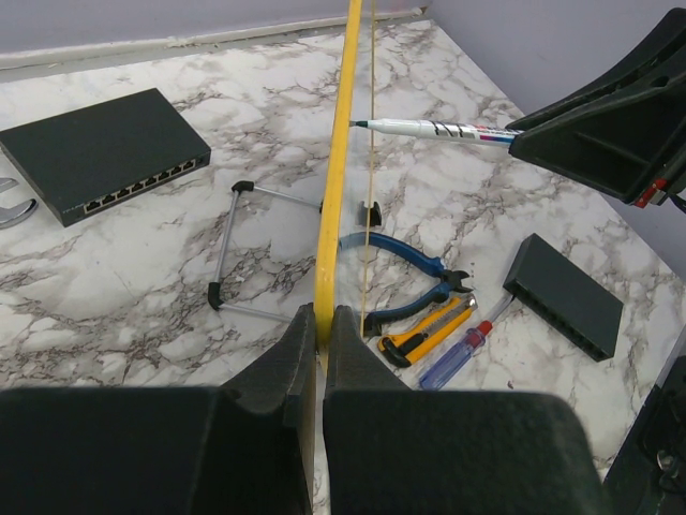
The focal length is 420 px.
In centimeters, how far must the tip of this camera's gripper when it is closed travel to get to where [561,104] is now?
19.9

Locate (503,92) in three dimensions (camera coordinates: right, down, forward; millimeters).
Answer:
(309, -335, 823)

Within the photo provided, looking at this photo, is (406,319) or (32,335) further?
(406,319)

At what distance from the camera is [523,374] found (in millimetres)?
485

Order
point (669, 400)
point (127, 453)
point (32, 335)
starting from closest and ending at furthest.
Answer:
point (127, 453)
point (32, 335)
point (669, 400)

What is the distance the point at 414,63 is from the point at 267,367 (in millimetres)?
746

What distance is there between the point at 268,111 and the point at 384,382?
51.9cm

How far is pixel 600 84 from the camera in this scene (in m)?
0.247

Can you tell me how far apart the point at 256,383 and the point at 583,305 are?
568 mm

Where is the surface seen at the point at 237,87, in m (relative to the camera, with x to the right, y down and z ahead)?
(-0.142, -0.227, 0.542)

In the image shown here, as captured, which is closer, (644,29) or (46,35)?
(46,35)

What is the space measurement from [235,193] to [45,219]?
0.175 m

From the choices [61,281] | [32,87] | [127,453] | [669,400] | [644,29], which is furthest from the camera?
[644,29]

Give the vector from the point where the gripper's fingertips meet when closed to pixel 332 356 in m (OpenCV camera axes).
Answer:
(0.004, 0.003, -0.051)

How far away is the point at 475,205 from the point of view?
1.969 feet

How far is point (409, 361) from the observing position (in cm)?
42.2

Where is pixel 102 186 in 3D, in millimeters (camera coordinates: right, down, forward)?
(-226, -71, 385)

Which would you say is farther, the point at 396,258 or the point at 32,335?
the point at 396,258

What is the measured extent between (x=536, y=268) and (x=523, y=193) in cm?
16.5

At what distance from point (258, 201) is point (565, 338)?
1.378 feet

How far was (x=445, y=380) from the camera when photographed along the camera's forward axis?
43.1cm

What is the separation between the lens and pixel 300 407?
0.077m

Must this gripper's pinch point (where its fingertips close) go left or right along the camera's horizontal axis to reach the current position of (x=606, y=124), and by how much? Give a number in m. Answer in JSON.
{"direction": "right", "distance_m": 0.153}

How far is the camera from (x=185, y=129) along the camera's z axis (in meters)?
0.451

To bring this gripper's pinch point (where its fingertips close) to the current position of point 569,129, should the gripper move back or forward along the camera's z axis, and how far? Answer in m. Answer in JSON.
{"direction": "forward", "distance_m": 0.086}

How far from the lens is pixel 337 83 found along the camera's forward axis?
62.1 centimetres

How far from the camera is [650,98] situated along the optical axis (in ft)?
0.735
